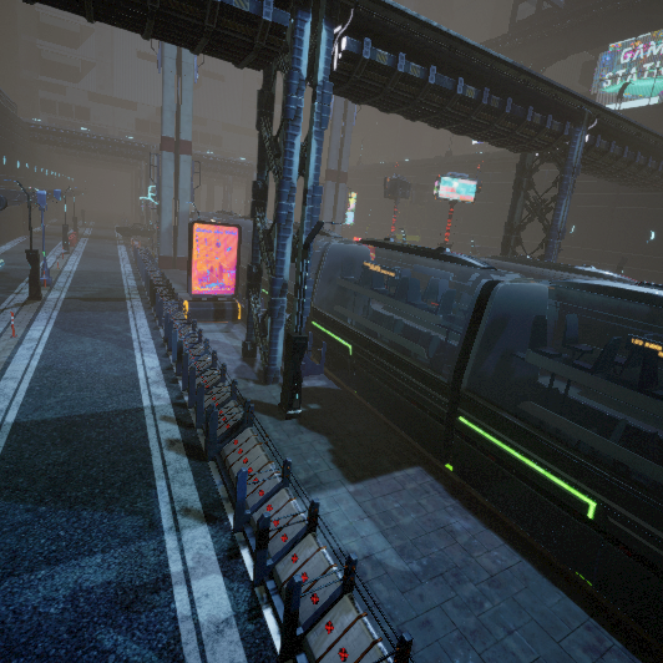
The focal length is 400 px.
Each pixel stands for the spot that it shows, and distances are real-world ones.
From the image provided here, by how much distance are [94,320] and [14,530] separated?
13053 mm

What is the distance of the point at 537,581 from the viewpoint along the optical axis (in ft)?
23.2

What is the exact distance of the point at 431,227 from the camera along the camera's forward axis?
44735 millimetres

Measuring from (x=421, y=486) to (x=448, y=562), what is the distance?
2095 mm

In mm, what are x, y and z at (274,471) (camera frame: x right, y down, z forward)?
(-1097, 2771, 8190)

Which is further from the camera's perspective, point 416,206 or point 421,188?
point 416,206

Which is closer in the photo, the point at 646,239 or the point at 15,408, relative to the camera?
the point at 15,408

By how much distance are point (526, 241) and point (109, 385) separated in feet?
110

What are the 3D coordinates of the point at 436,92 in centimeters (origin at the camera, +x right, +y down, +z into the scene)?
(380, -858, 1367)

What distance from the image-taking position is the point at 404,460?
404 inches

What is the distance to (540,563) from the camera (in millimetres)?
7428

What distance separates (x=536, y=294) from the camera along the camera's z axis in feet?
30.8

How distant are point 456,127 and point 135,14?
40.0 feet

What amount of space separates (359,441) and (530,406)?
4656mm

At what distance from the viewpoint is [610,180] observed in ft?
76.2

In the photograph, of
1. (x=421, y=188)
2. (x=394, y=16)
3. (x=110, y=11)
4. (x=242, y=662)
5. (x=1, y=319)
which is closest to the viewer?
(x=242, y=662)

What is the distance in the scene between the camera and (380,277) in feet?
44.1

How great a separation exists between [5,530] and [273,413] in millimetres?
6139

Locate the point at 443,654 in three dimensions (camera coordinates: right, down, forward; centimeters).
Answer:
(159, 454, 577)

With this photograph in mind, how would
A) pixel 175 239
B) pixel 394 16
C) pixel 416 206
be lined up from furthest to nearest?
pixel 416 206
pixel 175 239
pixel 394 16

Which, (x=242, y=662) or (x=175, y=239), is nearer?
(x=242, y=662)

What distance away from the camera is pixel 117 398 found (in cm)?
1201

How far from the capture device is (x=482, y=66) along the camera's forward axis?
1364 centimetres
